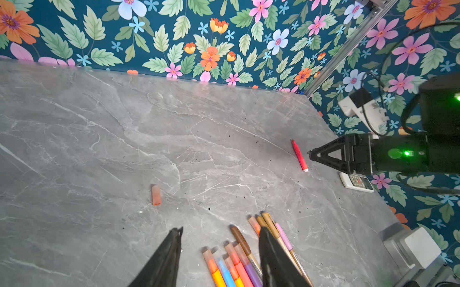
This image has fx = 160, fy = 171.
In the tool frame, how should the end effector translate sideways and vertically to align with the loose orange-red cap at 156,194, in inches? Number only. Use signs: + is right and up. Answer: -5.3, -5.8
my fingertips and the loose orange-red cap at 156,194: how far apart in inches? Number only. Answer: 10.8
